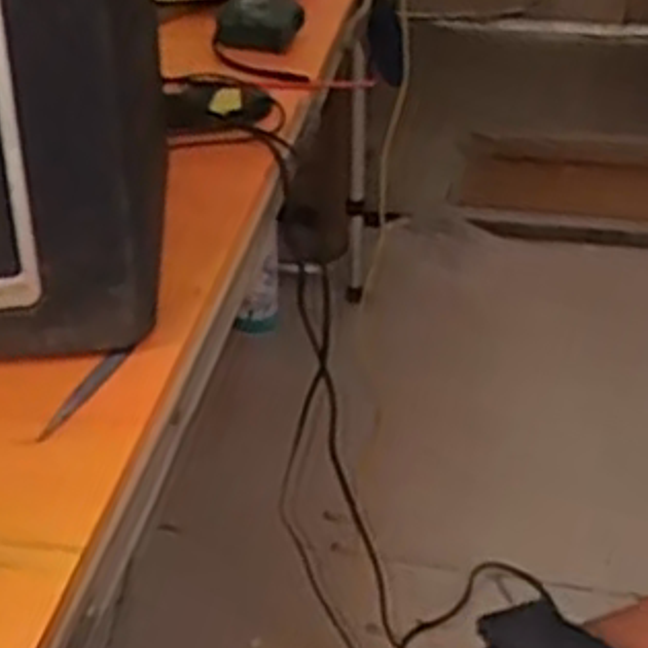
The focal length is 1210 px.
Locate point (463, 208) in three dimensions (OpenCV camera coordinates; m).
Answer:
(0.212, -0.176, 1.843)

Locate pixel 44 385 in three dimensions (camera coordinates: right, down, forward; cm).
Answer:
(-14.0, 3.1, 60.3)

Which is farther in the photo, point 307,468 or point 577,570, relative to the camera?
point 577,570

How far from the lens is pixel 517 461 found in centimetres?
167.6

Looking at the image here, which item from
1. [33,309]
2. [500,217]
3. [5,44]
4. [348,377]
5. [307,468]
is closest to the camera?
[5,44]

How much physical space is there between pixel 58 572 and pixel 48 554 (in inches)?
0.40

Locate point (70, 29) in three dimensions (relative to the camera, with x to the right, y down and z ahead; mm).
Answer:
(-111, -129, 518)

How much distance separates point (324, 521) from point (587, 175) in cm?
81.3

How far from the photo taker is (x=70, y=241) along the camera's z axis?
580 millimetres

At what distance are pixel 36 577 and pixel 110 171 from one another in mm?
193

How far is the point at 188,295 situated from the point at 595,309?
1140 millimetres

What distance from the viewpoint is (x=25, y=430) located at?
0.58 meters

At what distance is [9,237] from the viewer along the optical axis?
1.891 feet

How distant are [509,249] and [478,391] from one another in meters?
0.22

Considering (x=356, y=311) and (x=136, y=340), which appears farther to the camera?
(x=356, y=311)

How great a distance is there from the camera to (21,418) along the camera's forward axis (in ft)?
1.93

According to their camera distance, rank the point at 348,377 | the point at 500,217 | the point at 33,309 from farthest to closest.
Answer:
the point at 500,217, the point at 348,377, the point at 33,309

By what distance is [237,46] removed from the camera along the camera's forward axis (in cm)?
102.5

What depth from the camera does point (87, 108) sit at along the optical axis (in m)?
0.54

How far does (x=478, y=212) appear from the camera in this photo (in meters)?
1.84

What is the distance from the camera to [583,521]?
1680 mm

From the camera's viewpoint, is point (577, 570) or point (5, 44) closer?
point (5, 44)

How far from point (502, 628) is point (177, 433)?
0.37m
